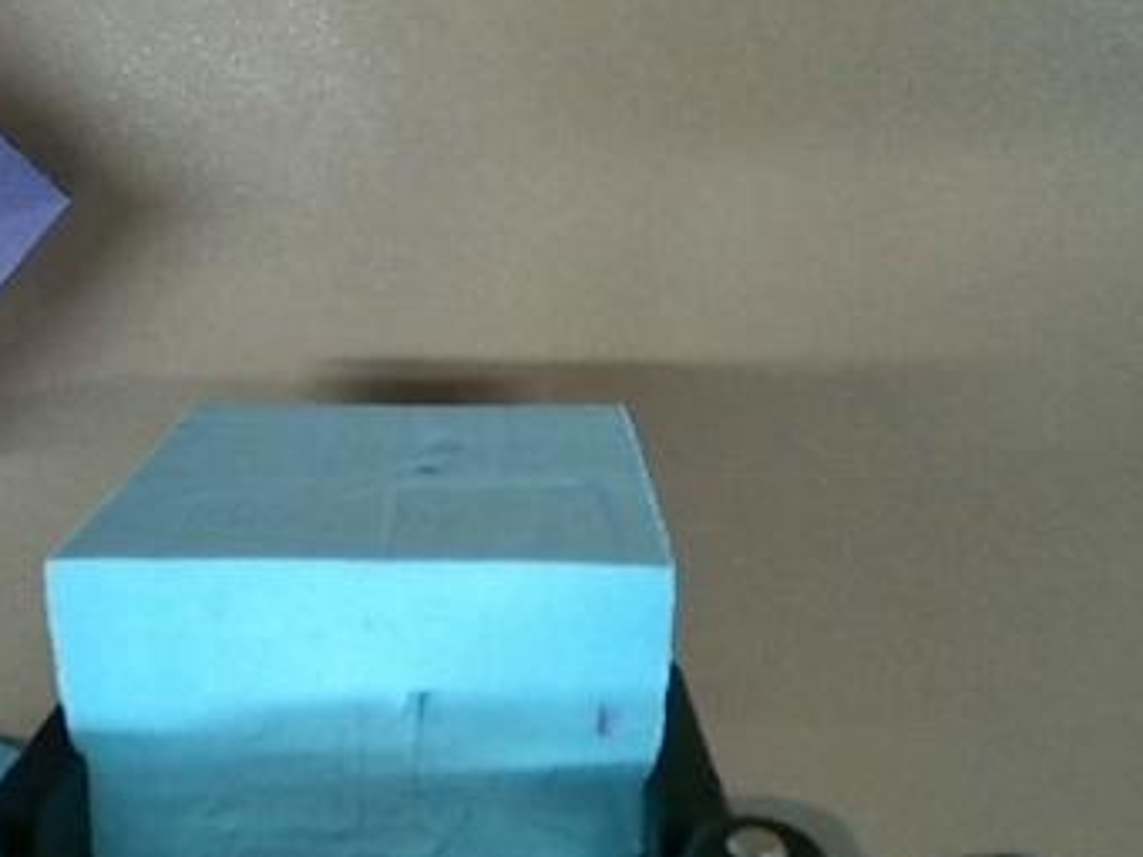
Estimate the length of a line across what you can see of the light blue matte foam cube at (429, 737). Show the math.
Physical size ≈ 5.9 cm
Edge pixels: (75, 737), (657, 737)
Apparent size = 657 - 75 = 582 px
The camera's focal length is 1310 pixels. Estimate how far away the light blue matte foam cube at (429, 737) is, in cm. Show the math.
Distance from the camera = focal length * physical size / apparent size = 1310 * 5.9 / 582 = 13.3 cm
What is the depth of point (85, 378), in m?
0.219
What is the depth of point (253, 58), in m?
0.207
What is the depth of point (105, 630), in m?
0.128
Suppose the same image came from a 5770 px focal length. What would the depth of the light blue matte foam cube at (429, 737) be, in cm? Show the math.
Distance from the camera = focal length * physical size / apparent size = 5770 * 5.9 / 582 = 58.5 cm
